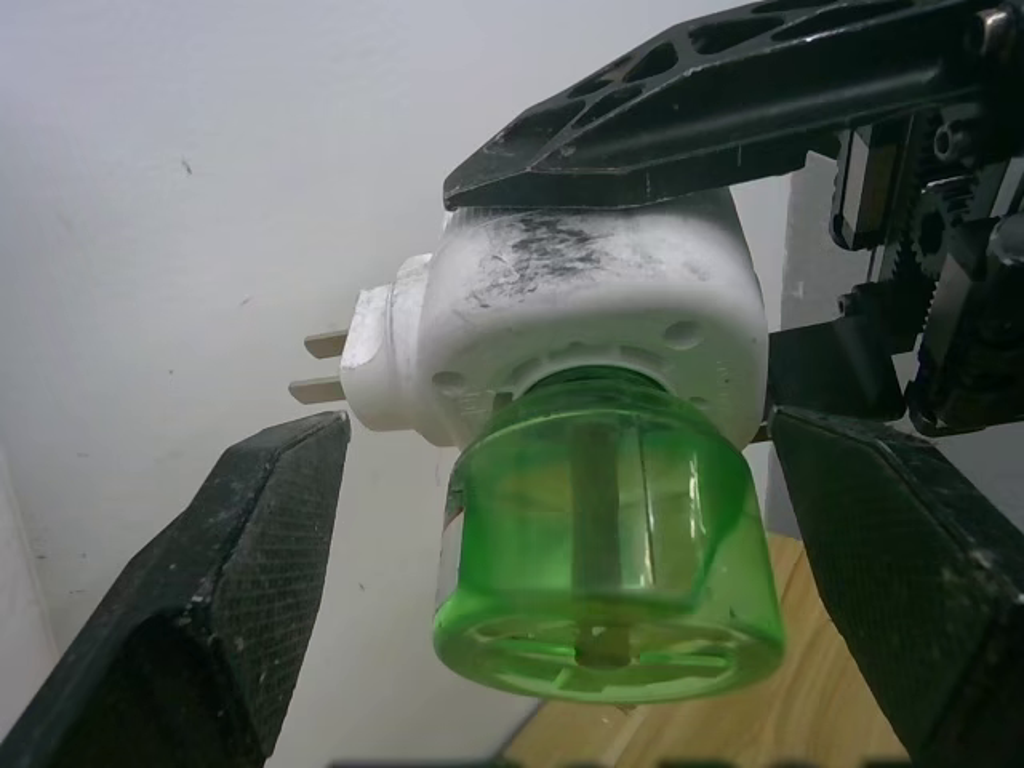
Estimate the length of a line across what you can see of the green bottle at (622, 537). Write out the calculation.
True span ≈ 4.3 cm
Endpoints: (445, 521), (766, 550)
Span in the image = √((766 − 445)² + (550 − 521)²) = 322 px
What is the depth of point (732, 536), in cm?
7.9
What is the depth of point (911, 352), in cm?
13.1
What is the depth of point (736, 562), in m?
0.078
